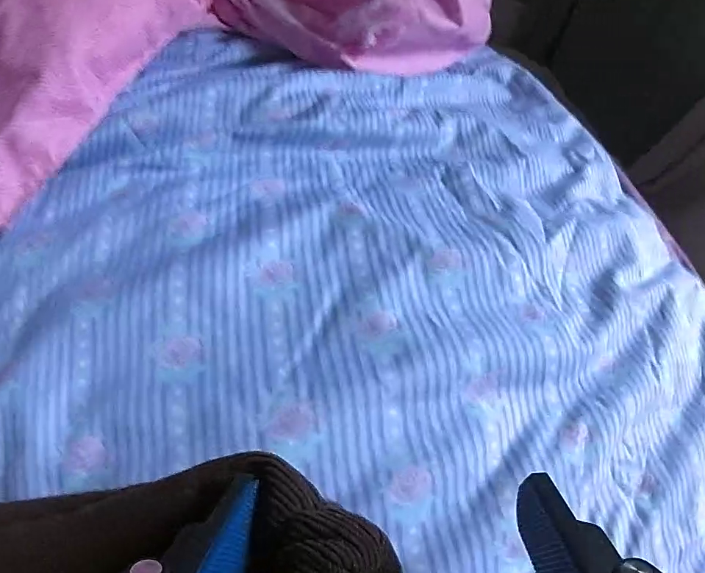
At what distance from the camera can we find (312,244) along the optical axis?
0.876ft

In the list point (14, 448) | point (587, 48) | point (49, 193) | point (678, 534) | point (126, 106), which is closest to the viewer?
point (14, 448)

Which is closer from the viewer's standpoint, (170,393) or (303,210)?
(170,393)

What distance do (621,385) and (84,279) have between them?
0.332 m

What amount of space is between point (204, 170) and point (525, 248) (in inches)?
8.94

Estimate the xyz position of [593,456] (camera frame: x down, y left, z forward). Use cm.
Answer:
(9.4, -13.8, 22.0)

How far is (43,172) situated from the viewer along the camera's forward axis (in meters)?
0.247

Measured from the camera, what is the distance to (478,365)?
0.784 ft

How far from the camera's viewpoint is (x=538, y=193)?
13.99 inches

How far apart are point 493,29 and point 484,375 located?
6.365 ft

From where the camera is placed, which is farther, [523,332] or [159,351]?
[523,332]

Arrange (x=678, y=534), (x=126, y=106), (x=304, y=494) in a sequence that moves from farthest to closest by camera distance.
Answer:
(x=126, y=106), (x=678, y=534), (x=304, y=494)

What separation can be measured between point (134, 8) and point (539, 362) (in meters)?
0.391

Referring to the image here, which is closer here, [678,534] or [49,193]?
[678,534]

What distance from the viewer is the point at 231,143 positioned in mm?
308

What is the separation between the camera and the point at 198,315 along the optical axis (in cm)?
22.5

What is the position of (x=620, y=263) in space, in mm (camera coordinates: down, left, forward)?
(-25, -212, 319)

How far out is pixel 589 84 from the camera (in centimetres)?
129.2

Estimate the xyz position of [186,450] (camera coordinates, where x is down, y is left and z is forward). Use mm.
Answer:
(71, 77, 186)

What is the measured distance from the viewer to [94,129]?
27.9 cm

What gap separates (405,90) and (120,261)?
0.298m

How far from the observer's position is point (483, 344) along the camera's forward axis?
248mm

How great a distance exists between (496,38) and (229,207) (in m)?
1.868
